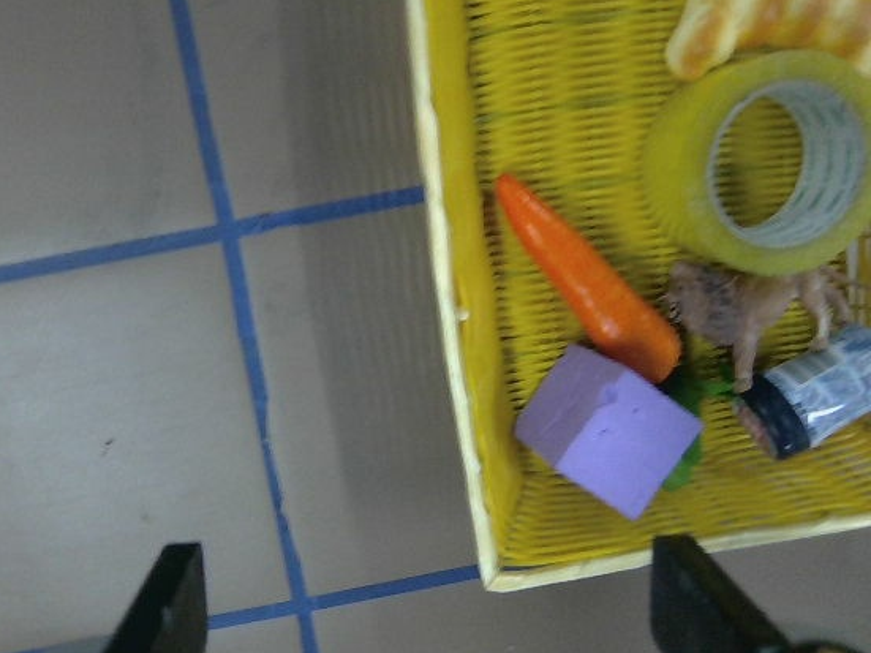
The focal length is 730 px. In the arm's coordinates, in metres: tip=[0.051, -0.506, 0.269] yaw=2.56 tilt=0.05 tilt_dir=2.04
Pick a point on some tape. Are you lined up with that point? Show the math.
Tape: at (827, 98)
Going straight down, the gripper lands at: (371, 332)
Offset right in the picture ≈ 0.229 m
Offset up in the picture ≈ 0.121 m
Picture right, in the arm's axes = (cos(yaw), sin(yaw)) = (cos(2.56), sin(2.56)) = (-0.836, 0.549)
Picture up, in the arm's axes = (-sin(yaw), cos(yaw)) = (-0.549, -0.836)
Move = offset right × picture right + offset up × picture up = 0.229 × (-0.836, 0.549) + 0.121 × (-0.549, -0.836) = (-0.258, 0.025) m
New position = tip + move = (0.051, -0.506) + (-0.258, 0.025) = (-0.207, -0.481) m
Distance to move = √((-0.258)² + 0.025²) = 0.259 m
Lined up (within 0.02 m)? 0.259 ≥ 0.02, so no
